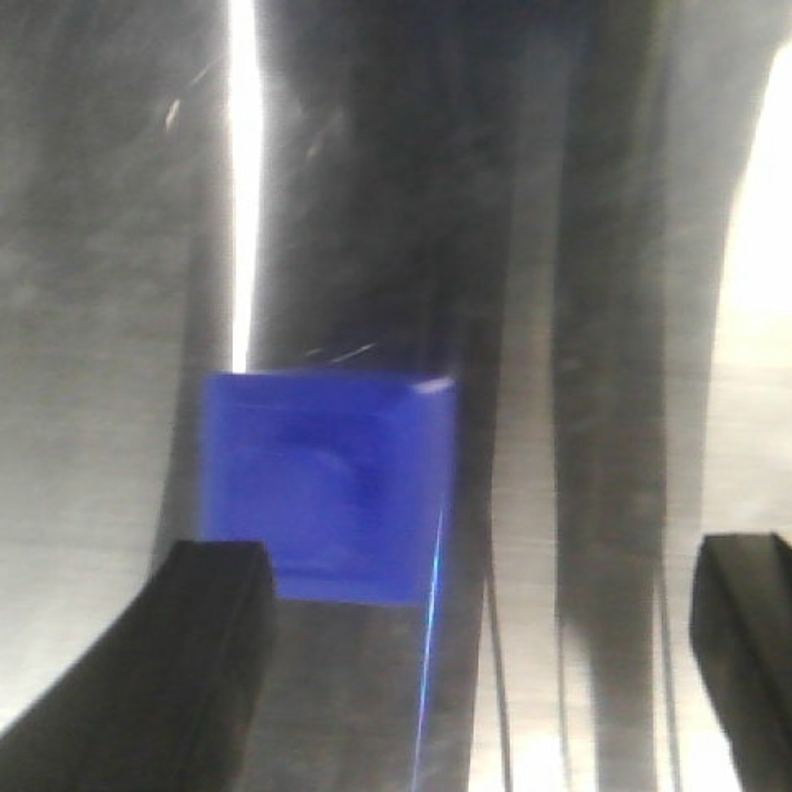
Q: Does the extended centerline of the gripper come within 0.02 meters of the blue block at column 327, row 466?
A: No
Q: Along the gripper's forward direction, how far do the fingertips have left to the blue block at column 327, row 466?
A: 2.6 inches
